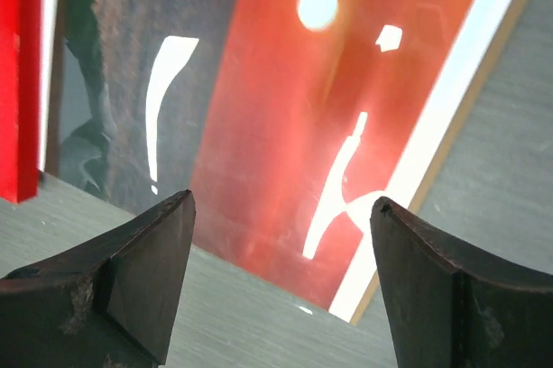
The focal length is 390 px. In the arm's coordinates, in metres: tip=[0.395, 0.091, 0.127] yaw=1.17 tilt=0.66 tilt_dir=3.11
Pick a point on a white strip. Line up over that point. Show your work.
White strip: pixel (421, 142)
Spot straight below the gripper: (330, 140)
Error right in the image ≈ 0.057 m
Error up in the image ≈ 0.002 m
Image right, in the arm's axes = (cos(yaw), sin(yaw)) = (cos(1.17), sin(1.17)) = (0.390, 0.921)
Image up, in the arm's axes = (-sin(yaw), cos(yaw)) = (-0.921, 0.390)
Move = error right * image right + error up * image up = 0.057 * (0.390, 0.921) + 0.002 * (-0.921, 0.390) = (0.020, 0.053) m
Target = tip + move = (0.395, 0.091) + (0.020, 0.053) = (0.415, 0.144) m
Length of the move = sqrt(0.020^2 + 0.053^2) = 0.057 m
Lined up before the move (within 0.02 m)? 0.057 >= 0.02, so no
